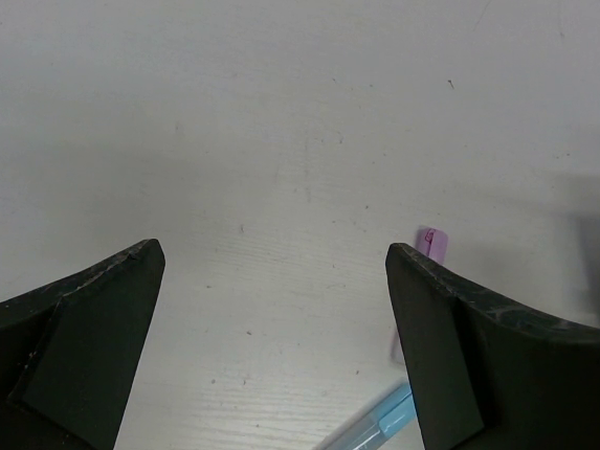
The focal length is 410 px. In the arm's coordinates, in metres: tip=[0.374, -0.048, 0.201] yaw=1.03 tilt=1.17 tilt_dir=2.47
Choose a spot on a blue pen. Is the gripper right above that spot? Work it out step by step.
Blue pen: pixel (371, 431)
Where the gripper would land: (218, 285)
Error right in the image ~ 0.119 m
Error up in the image ~ -0.109 m
Image right, in the arm's axes = (cos(yaw), sin(yaw)) = (cos(1.03), sin(1.03)) = (0.515, 0.857)
Image up, in the arm's axes = (-sin(yaw), cos(yaw)) = (-0.857, 0.515)
Move = error right * image right + error up * image up = 0.119 * (0.515, 0.857) + (-0.109) * (-0.857, 0.515) = (0.155, 0.046) m
Target = tip + move = (0.374, -0.048) + (0.155, 0.046) = (0.529, -0.002) m
Length of the move = sqrt(0.155**2 + 0.046**2) = 0.162 m
Lined up (within 0.02 m)? 0.162 >= 0.02, so no
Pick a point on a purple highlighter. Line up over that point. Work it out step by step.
Purple highlighter: pixel (431, 240)
Where the gripper would land: (218, 285)
Error right in the image ~ 0.187 m
Error up in the image ~ 0.042 m
Image right, in the arm's axes = (cos(yaw), sin(yaw)) = (cos(1.03), sin(1.03)) = (0.515, 0.857)
Image up, in the arm's axes = (-sin(yaw), cos(yaw)) = (-0.857, 0.515)
Move = error right * image right + error up * image up = 0.187 * (0.515, 0.857) + 0.042 * (-0.857, 0.515) = (0.060, 0.182) m
Target = tip + move = (0.374, -0.048) + (0.060, 0.182) = (0.434, 0.134) m
Length of the move = sqrt(0.060**2 + 0.182**2) = 0.192 m
Lined up before the move (within 0.02 m)? 0.192 >= 0.02, so no
